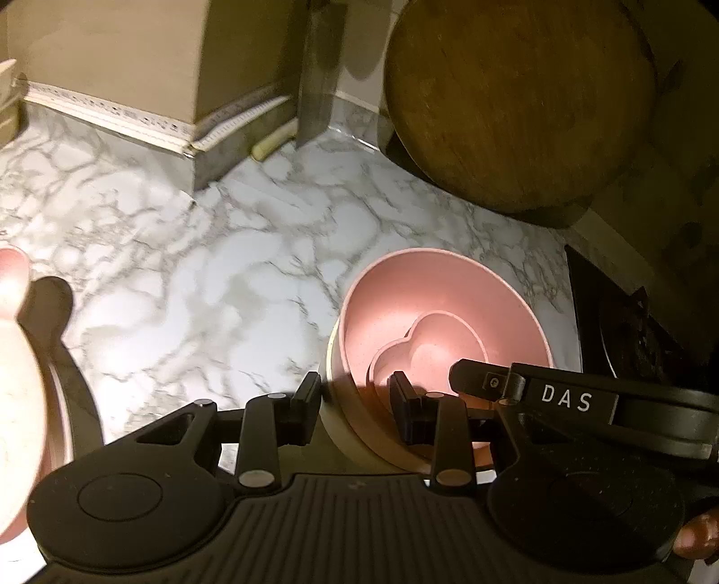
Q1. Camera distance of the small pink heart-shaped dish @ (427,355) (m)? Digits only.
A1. 0.196

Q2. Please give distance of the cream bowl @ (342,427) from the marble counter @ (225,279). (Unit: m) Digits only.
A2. 0.181

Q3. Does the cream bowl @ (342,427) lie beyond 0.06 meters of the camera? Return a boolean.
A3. True

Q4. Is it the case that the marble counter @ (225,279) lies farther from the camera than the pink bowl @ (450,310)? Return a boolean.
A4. True

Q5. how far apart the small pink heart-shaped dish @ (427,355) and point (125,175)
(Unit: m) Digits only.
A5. 0.360

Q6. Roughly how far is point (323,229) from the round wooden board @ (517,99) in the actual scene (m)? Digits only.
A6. 0.286

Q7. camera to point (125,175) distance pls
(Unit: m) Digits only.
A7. 0.294

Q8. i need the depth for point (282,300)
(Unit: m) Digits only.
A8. 0.281

